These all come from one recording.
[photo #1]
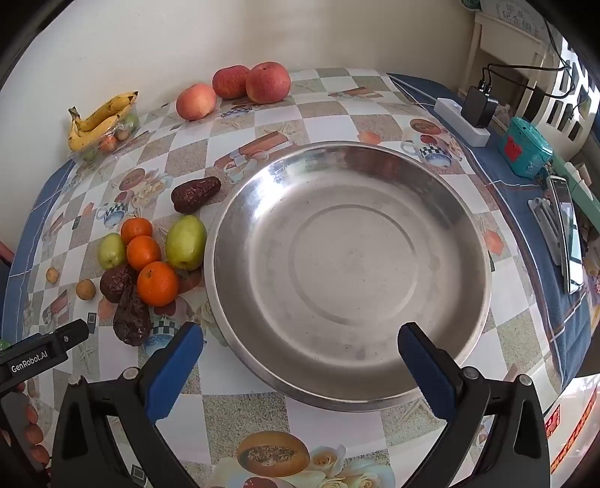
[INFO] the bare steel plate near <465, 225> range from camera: 17.0 centimetres.
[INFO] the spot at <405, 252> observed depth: 19.1 centimetres.
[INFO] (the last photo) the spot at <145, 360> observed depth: 15.8 centimetres.
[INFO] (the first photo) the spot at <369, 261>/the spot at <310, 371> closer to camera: The spot at <310, 371>.
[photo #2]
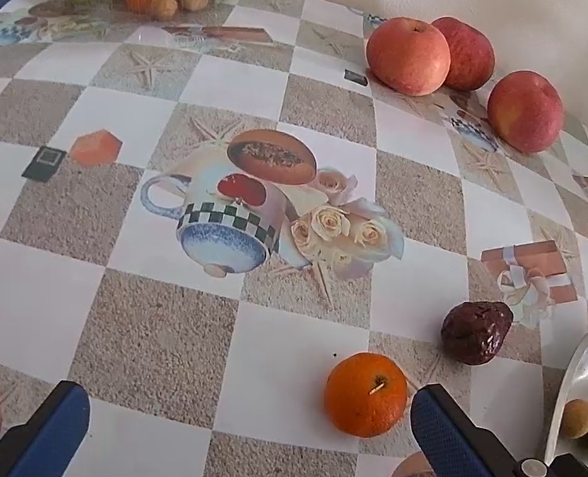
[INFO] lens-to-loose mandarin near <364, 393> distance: 14.3 centimetres.
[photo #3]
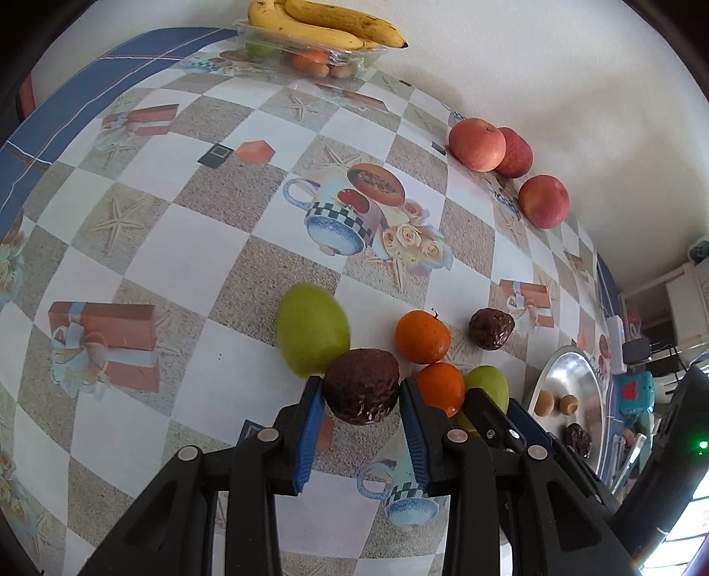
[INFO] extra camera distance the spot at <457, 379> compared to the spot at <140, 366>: 4.0 centimetres.
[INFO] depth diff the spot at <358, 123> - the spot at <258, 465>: 16.8 centimetres.
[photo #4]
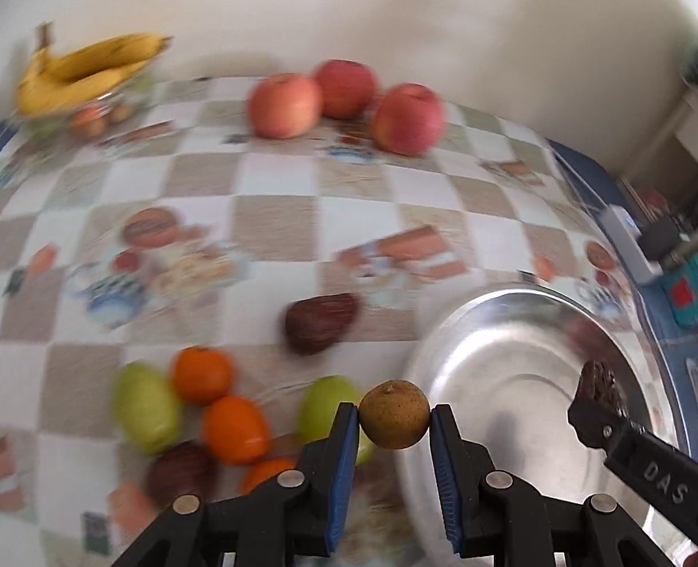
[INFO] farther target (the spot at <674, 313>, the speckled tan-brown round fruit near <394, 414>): The spot at <674, 313>.
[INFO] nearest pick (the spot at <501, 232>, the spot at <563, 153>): The spot at <501, 232>.
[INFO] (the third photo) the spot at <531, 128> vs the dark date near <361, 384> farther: The spot at <531, 128>.
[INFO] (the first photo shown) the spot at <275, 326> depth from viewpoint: 16.9 centimetres.
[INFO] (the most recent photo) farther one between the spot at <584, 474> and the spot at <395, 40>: The spot at <395, 40>.
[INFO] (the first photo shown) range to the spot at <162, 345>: 16.5 centimetres.
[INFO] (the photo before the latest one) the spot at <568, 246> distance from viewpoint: 37.0 centimetres.
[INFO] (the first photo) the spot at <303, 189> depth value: 22.4 centimetres.
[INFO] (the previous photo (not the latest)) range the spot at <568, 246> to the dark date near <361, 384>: 47.9 centimetres.
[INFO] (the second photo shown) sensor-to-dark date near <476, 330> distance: 17.5 centimetres.
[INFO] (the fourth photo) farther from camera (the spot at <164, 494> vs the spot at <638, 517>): The spot at <638, 517>.
